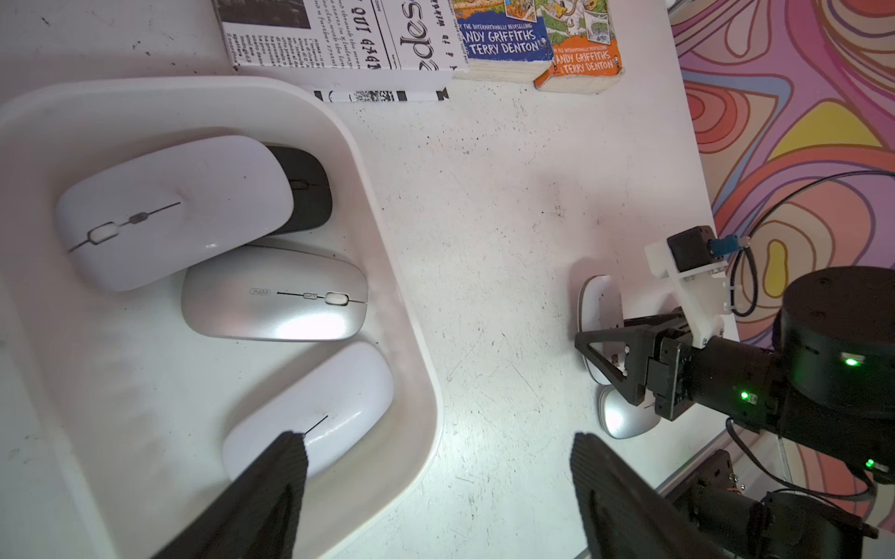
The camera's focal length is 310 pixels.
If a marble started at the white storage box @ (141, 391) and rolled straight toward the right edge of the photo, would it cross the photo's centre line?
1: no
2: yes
2
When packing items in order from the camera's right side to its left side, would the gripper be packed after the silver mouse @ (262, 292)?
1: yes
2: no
2
